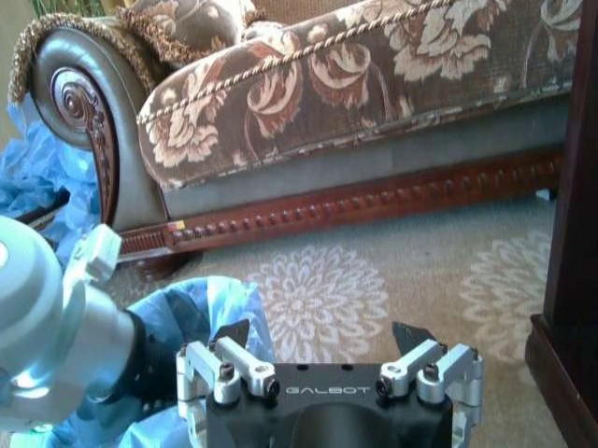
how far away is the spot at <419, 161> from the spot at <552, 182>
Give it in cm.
31.7 centimeters.
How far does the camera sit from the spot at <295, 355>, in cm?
65.9 centimeters.
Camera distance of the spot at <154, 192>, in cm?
90.6 centimeters.
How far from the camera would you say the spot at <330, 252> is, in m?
0.915 meters.
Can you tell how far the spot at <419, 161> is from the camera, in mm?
772 millimeters.
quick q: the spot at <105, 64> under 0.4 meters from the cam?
No.
